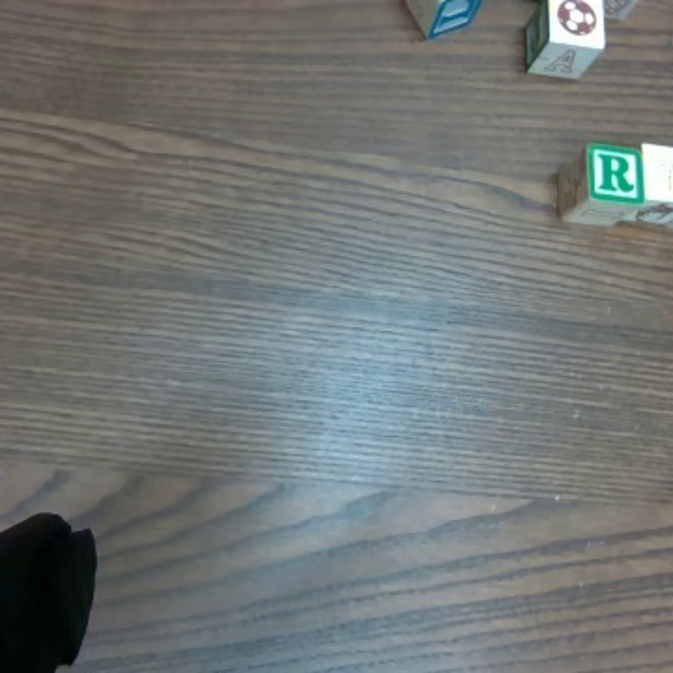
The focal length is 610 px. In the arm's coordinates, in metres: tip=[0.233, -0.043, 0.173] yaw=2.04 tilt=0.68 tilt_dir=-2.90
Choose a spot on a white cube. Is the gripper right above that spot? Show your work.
White cube: at (565, 28)
Going straight down, the gripper lands at: (293, 493)
Gap right in the image: about 0.126 m
Gap up in the image: about 0.230 m
Image right, in the arm's axes = (cos(yaw), sin(yaw)) = (cos(2.04), sin(2.04)) = (-0.452, 0.892)
Image up, in the arm's axes = (-sin(yaw), cos(yaw)) = (-0.892, -0.452)
Move = gap right * image right + gap up * image up = 0.126 * (-0.452, 0.892) + 0.230 * (-0.892, -0.452) = (-0.262, 0.008) m
New position = tip + move = (0.233, -0.043) + (-0.262, 0.008) = (-0.029, -0.035) m
Length of the move = sqrt((-0.262)^2 + 0.008^2) = 0.262 m
Lined up (within 0.02 m)? 0.262 >= 0.02, so no
